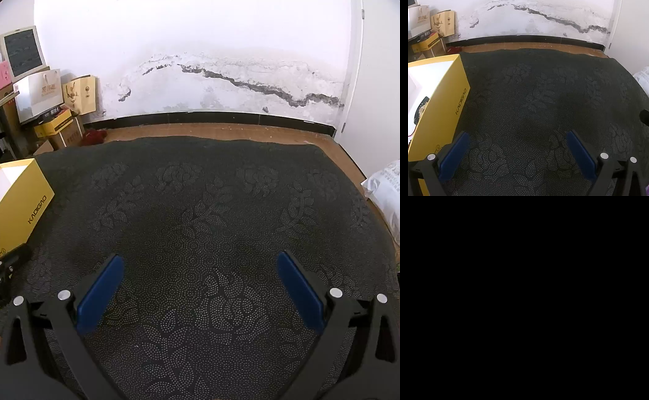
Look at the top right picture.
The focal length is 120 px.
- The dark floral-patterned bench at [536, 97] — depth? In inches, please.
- 11.8 in.
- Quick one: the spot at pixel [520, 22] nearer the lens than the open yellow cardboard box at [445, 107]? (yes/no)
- No.
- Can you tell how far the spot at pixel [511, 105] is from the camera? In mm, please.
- 278 mm.
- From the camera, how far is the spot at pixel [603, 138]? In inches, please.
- 9.2 in.
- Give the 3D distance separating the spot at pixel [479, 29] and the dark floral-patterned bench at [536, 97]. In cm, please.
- 148.9 cm.
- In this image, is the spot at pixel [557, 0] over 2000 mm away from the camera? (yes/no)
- No.
